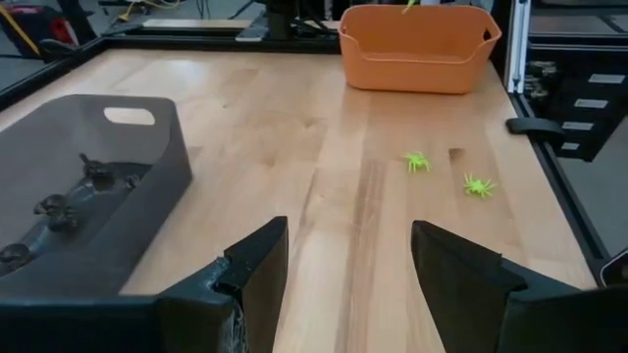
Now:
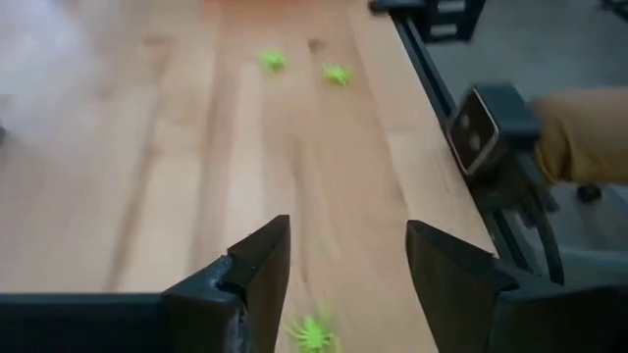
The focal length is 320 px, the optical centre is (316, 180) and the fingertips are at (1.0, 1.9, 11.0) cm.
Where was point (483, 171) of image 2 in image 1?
out of view
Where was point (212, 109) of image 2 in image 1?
[360, 195]
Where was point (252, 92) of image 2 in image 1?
[397, 187]
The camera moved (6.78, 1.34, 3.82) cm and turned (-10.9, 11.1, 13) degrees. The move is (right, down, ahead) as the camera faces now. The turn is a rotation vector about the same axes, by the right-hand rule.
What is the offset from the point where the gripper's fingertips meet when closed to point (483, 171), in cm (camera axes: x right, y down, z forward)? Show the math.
Same point in image 1: out of view, so can't triangulate
Estimated depth: about 19.7 cm
Right of the camera = (x - centre x) * depth / focal length = (483 - 316) * 19.7 / 320 = 10.3 cm
Down from the camera = (y - centre y) * depth / focal length = (171 - 180) * 19.7 / 320 = -0.6 cm
From the fingertips = (right, down, depth) - fingertips = (10.3, -0.6, 19.7) - (1.0, 1.9, 11.0) = (9.3, -2.5, 8.7) cm
If I closed now, would that point be between the fingertips? no
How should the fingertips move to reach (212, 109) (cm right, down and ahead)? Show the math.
Same point in image 1: (360, 195)
Lens distortion: small
Without the rotation = (360, 195) rotated by (10.9, -11.1, -13) degrees = (293, 131)
Parallax in x = 293 - 212 = 81 px
Pixels from centre = 293 - 316 = -23 px
Depth = (focal length * move right - pixels from centre * move ahead) / parallax = (320 * 6.78 - (-23) * 3.82) / 81 = (2169.6 - (-87.86)) / 81 = 2257.46 / 81 = 27.9 cm
Right of the camera = (x - centre x) * depth / focal length = (212 - 316) * 27.9 / 320 = -9.1 cm
Down from the camera = (y - centre y) * depth / focal length = (109 - 180) * 27.9 / 320 = -6.2 cm
From the fingertips = (right, down, depth) - fingertips = (-9.1, -6.2, 27.9) - (1.0, 1.9, 11.0) = (-10.1, -8.1, 16.9) cm
If I closed now, would that point be between the fingertips? no
